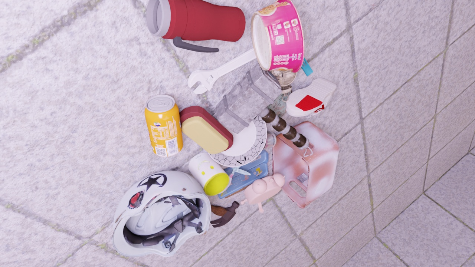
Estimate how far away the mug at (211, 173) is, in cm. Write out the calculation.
Edges: (195, 155), (222, 191)
Real size across the line of sight ≈ 13.3 cm
Size in the image = √((222 - 195)² + (191 - 155)²) = 45 px
Focal length ≈ 340 px
Distance from the camera = focal length · real size / size in the image = 340 · 13.3 / 45 = 100.5 cm
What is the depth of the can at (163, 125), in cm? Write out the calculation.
Edges: (159, 94), (167, 156)
Real size across the line of sight ≈ 15.2 cm
Size in the image = √((167 - 159)² + (156 - 94)²) = 63 px
Distance from the camera = focal length · real size / size in the image = 340 · 15.2 / 63 = 82.0 cm
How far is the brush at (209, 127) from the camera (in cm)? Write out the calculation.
Edges: (181, 110), (227, 149)
Real size across the line of sight ≈ 15.8 cm
Size in the image = √((227 - 181)² + (149 - 110)²) = 60 px
Distance from the camera = focal length · real size / size in the image = 340 · 15.8 / 60 = 89.5 cm
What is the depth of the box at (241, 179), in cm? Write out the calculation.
Edges: (218, 194), (268, 169)
Real size across the line of sight ≈ 19.2 cm
Size in the image = √((268 - 218)² + (194 - 169)²) = 56 px
Distance from the camera = focal length · real size / size in the image = 340 · 19.2 / 56 = 116.6 cm
